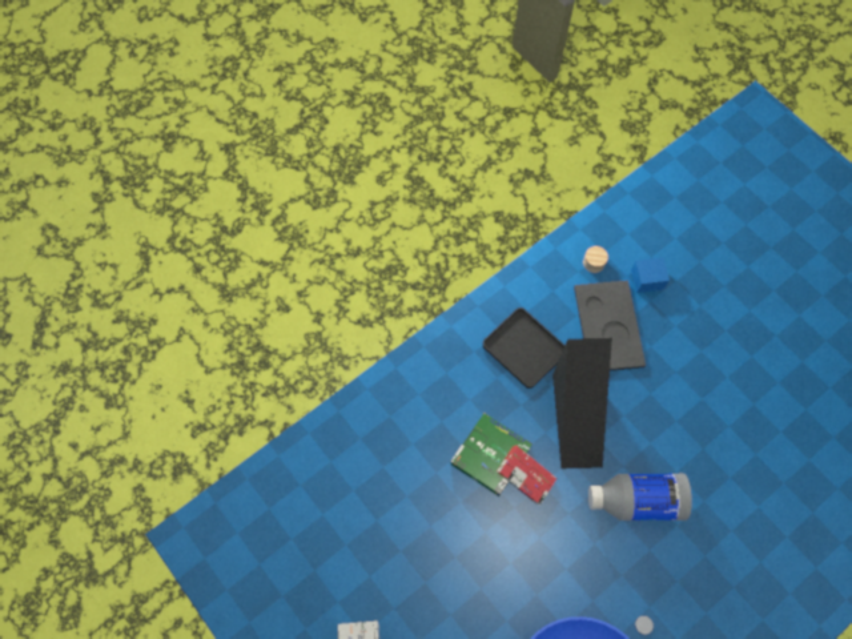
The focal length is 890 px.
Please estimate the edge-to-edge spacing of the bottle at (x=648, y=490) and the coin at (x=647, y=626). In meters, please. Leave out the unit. 0.12
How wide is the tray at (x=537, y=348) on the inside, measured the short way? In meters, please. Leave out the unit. 0.08
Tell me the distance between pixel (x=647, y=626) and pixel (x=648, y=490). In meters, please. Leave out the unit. 0.17
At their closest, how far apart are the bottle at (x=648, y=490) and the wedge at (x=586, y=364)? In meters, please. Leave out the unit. 0.03
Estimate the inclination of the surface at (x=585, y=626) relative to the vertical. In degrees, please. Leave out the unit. 37
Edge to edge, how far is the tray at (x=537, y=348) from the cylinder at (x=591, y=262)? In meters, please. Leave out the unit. 0.12
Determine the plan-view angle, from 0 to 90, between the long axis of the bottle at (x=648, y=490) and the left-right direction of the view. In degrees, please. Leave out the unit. 1
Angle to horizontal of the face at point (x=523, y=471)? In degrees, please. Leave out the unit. 23
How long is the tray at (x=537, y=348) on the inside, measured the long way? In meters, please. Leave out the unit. 0.09
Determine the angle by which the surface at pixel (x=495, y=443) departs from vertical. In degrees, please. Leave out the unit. 90
